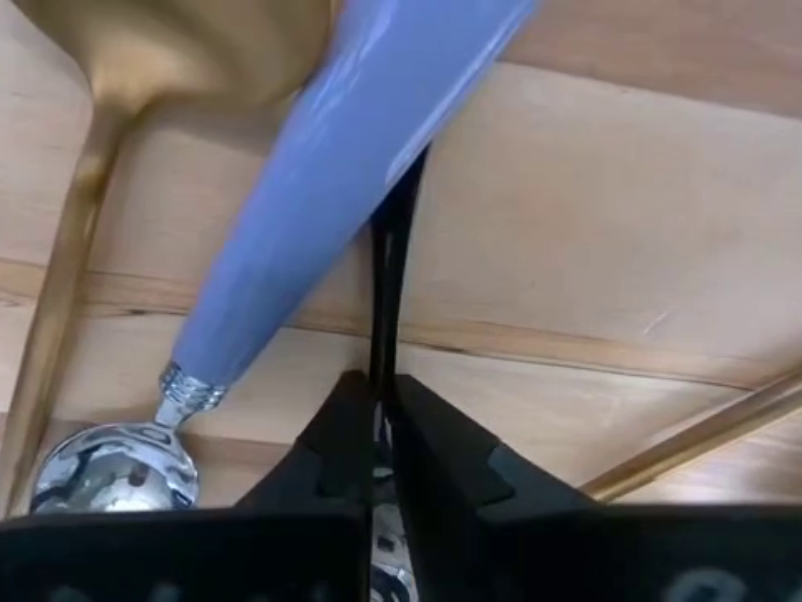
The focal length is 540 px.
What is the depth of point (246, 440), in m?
0.115
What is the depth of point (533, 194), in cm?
7.4
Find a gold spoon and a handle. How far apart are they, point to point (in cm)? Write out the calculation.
Gold spoon: pixel (181, 59), depth: about 6.6 cm
Handle: pixel (415, 49), depth: about 6.3 cm
Gap across the image: about 2.8 cm
Depth gap = 6.6 - 6.3 = 0.3 cm
Distance = sqrt(gap across the image^2 + depth gap^2) = sqrt(2.8^2 + 0.3^2) = 2.8 cm
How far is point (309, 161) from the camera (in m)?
0.073
